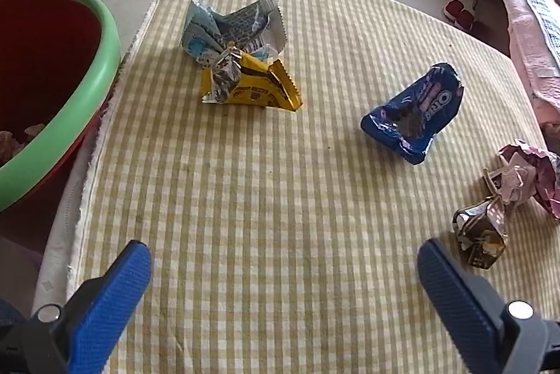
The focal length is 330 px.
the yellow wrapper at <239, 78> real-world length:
0.07 metres
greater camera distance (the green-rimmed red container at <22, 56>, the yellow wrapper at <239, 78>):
the green-rimmed red container
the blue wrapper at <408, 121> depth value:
0.29 metres
